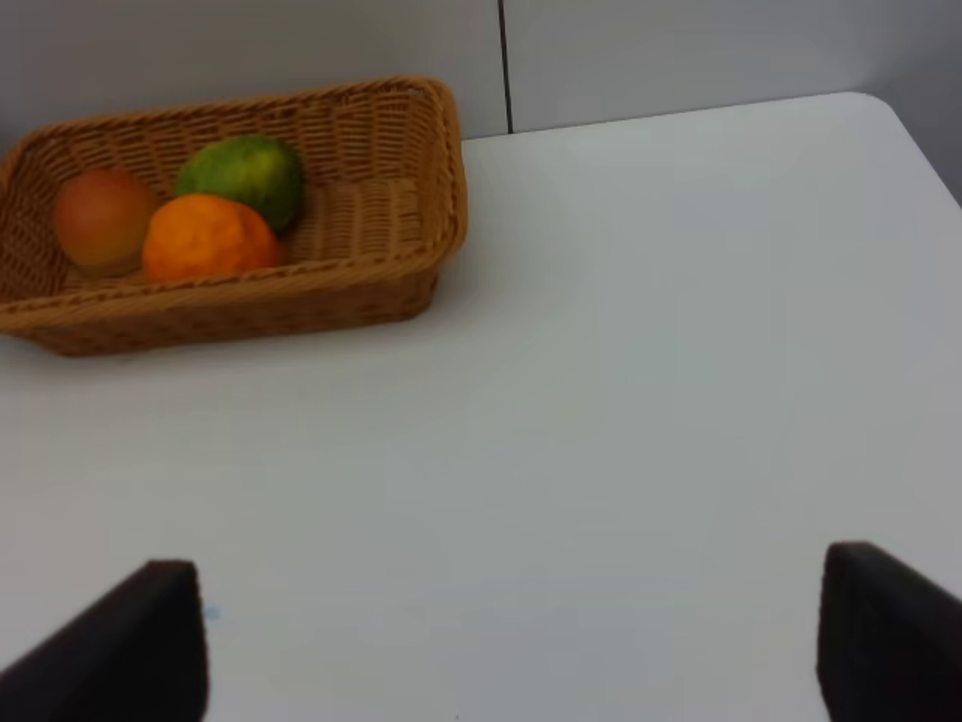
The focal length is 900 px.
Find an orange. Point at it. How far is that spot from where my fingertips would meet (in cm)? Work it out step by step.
Where the fingertips would meet: at (515, 599), depth: about 12.0 cm
Orange: at (202, 233), depth: about 50.5 cm
Ahead = object depth - fingertip depth = 50.5 - 12.0 = 38.5 cm
Right of the fingertips: about -15.9 cm
Down from the fingertips: about -10.5 cm
Total distance = sqrt(ahead^2 + right^2 + down^2) = sqrt(38.5^2 + (-15.9)^2 + (-10.5)^2) = 43.0 cm
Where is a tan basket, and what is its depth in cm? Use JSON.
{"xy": [379, 143], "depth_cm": 61.2}
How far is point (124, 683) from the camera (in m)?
0.10
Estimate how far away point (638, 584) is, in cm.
41.6
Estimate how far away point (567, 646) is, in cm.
39.9
